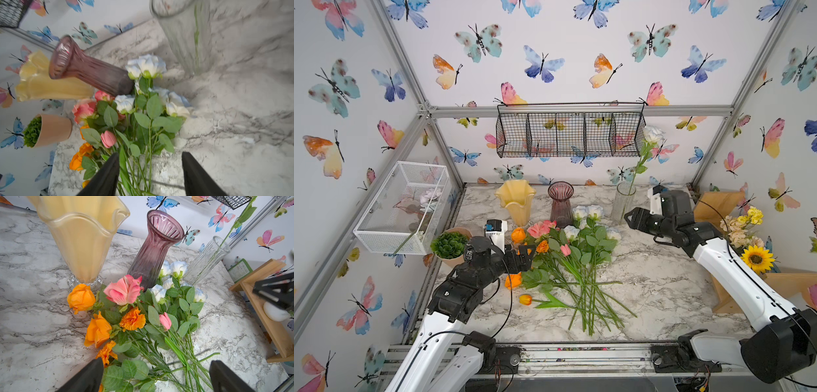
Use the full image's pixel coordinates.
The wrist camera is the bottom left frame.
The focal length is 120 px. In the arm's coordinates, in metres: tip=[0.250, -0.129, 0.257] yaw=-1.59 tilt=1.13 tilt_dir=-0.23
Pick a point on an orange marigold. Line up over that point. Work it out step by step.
Orange marigold: at (105, 352)
Spot straight below the gripper: (116, 379)
Gap right in the picture ≈ -0.030 m
Gap up in the picture ≈ 0.044 m
Picture right, in the arm's axes = (cos(yaw), sin(yaw)) = (cos(-1.59), sin(-1.59)) = (-0.019, -1.000)
Picture up, in the arm's axes = (-sin(yaw), cos(yaw)) = (1.000, -0.019)
Move = gap right * picture right + gap up * picture up = -0.030 * (-0.019, -1.000) + 0.044 * (1.000, -0.019) = (0.045, 0.029) m
Target = tip + move = (0.250, -0.129) + (0.045, 0.029) = (0.295, -0.100) m
Length of the move = sqrt(0.045^2 + 0.029^2) = 0.054 m
Lined up already (within 0.02 m)? 0.054 >= 0.02, so no
